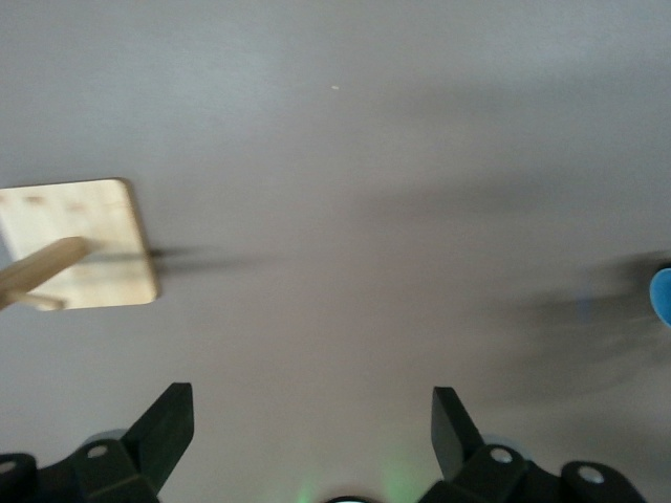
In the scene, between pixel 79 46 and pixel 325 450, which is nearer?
pixel 79 46

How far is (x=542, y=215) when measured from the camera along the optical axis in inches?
18.65

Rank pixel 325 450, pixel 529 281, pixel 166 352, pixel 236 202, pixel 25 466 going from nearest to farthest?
pixel 25 466
pixel 236 202
pixel 529 281
pixel 166 352
pixel 325 450

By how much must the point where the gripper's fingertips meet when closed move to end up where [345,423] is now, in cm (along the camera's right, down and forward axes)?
(2.0, 18.7, 43.7)

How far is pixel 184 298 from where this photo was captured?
0.523 meters

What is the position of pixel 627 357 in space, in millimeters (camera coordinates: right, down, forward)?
(393, 139, 549)

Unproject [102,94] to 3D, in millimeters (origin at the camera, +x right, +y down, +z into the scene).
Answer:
(-252, -172, 429)

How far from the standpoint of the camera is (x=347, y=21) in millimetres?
400

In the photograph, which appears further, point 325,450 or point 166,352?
point 325,450

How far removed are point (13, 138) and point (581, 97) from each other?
0.619 metres

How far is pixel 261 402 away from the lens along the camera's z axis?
0.587 meters

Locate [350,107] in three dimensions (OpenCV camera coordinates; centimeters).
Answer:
(1.3, -15.8, 43.1)

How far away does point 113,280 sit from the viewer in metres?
0.504

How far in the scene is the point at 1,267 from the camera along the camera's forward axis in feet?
1.673

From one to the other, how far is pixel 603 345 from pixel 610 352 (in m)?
0.018

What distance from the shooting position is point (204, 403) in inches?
23.25

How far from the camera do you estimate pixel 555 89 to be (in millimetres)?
421

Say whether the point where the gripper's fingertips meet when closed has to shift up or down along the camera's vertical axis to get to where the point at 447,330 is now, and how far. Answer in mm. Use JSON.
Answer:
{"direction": "down", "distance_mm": 36}

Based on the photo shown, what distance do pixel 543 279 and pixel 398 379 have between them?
233 mm

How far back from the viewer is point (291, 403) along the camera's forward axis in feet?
1.927

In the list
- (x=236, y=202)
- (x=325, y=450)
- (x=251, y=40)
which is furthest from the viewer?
(x=325, y=450)

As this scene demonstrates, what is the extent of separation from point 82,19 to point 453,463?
50.3 cm

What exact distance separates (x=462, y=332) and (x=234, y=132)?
0.377 metres

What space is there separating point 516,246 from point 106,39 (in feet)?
1.650

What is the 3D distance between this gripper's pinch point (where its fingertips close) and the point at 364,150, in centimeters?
33.7

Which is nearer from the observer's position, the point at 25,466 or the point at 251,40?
the point at 25,466

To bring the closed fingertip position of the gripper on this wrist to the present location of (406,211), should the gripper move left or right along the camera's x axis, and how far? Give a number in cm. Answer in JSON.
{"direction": "right", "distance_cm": 8.9}
